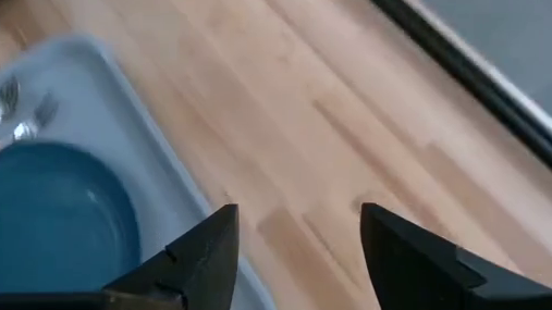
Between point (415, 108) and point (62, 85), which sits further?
point (62, 85)

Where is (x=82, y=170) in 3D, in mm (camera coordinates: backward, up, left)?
(-376, -16, 209)

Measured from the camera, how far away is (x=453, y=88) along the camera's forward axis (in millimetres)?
398

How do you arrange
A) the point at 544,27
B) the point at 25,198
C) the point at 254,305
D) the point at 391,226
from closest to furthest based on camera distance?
the point at 391,226, the point at 254,305, the point at 25,198, the point at 544,27

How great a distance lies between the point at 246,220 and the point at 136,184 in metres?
0.130

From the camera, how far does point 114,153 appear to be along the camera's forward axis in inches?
15.79

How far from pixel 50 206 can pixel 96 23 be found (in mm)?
238

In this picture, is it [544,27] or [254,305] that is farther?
[544,27]

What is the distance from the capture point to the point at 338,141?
1.283 feet

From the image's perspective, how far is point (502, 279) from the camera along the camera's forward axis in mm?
62

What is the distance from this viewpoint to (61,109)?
0.420 metres

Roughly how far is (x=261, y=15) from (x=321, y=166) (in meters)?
0.205

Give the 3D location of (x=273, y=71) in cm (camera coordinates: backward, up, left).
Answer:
(-41.8, 9.9, 0.3)

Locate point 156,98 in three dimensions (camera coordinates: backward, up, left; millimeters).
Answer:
(-419, 67, 142)

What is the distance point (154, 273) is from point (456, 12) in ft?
5.323

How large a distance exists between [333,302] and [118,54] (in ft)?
1.255

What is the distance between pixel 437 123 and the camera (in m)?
0.389

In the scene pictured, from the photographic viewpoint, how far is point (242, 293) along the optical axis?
0.355 metres

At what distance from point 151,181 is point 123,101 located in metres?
0.102

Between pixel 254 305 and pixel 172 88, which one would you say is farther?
pixel 172 88

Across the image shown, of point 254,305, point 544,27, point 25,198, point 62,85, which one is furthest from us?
point 544,27

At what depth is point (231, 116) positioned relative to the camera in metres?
0.407

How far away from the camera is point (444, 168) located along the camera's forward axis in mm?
377
